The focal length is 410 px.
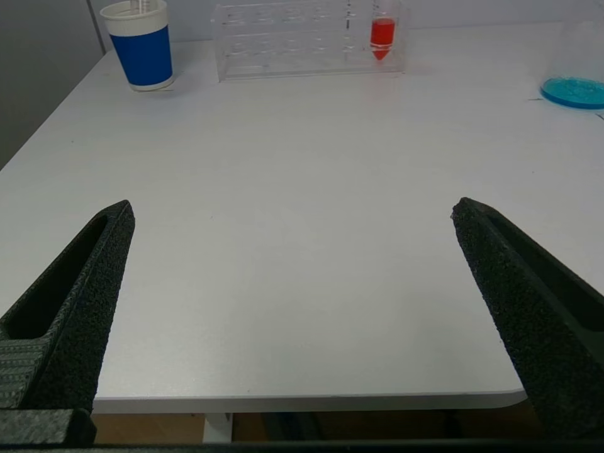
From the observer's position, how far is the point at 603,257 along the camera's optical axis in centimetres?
30.0

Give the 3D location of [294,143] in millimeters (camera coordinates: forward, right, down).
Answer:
(416, -8, -85)

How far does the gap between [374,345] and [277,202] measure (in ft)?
0.50

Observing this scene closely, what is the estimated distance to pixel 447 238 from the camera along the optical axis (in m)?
0.31

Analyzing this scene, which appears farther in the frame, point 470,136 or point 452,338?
point 470,136

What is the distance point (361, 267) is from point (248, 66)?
1.220ft

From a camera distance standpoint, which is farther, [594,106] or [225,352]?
[594,106]

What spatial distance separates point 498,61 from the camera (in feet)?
1.84

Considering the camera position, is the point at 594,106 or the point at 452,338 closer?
the point at 452,338

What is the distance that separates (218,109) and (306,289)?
28.6 cm

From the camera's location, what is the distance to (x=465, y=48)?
59.8cm

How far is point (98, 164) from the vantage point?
395mm

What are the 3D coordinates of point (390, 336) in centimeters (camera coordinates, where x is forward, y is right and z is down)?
(25.1, 5.3, 6.6)

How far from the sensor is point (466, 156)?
15.54 inches

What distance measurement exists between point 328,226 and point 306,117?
0.18 meters

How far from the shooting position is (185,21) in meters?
0.64

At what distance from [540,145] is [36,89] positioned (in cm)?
84.3

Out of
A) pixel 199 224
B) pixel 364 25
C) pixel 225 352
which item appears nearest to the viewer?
pixel 225 352

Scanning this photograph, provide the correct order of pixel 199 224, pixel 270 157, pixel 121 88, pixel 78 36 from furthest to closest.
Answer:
pixel 78 36
pixel 121 88
pixel 270 157
pixel 199 224

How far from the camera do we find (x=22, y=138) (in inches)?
32.82

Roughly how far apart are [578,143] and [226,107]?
367mm

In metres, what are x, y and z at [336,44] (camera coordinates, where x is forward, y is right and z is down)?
(0.561, 0.046, -0.250)

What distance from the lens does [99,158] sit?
15.86 inches
